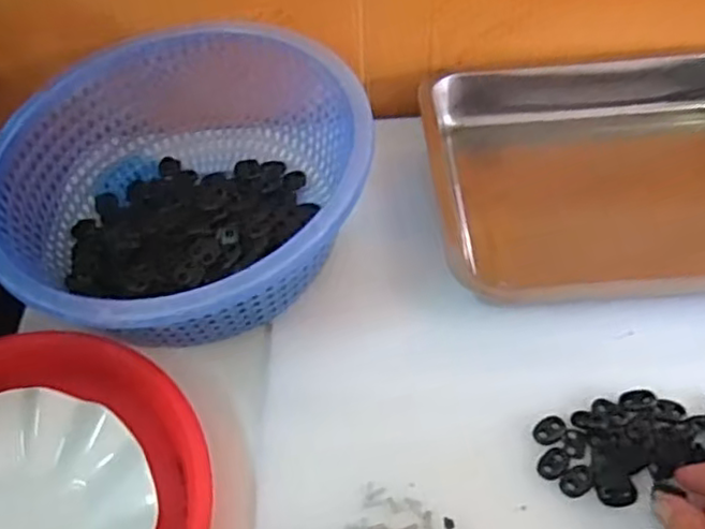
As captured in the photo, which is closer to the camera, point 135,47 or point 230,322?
point 230,322

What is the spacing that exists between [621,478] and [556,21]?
381 mm

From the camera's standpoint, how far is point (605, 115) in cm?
64.1

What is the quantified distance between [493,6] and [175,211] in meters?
0.309

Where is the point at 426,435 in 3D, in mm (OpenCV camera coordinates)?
(46, 108, 450)

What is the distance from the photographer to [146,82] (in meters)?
0.575

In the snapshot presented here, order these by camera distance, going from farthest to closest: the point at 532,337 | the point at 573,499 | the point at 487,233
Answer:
1. the point at 487,233
2. the point at 532,337
3. the point at 573,499

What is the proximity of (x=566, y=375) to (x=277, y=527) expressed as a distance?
0.682ft

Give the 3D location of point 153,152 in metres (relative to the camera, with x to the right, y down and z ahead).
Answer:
(-0.177, -0.099, 0.608)

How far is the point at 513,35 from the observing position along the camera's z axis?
1.993 ft

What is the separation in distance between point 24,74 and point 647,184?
543 millimetres

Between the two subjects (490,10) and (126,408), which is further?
(490,10)

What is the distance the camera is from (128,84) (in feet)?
1.874

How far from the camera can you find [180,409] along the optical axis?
44.8cm

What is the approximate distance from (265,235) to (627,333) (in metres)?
0.252

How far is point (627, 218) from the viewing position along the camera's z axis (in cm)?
56.2

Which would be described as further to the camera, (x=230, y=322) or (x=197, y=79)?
(x=197, y=79)

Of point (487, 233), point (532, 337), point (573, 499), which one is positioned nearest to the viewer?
point (573, 499)

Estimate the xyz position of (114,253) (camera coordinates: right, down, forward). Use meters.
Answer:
(-0.176, -0.008, 0.503)

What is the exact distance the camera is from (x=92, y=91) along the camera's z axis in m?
0.558

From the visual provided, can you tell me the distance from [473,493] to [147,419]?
217mm

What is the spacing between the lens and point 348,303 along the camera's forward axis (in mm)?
512

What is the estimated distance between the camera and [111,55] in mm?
554
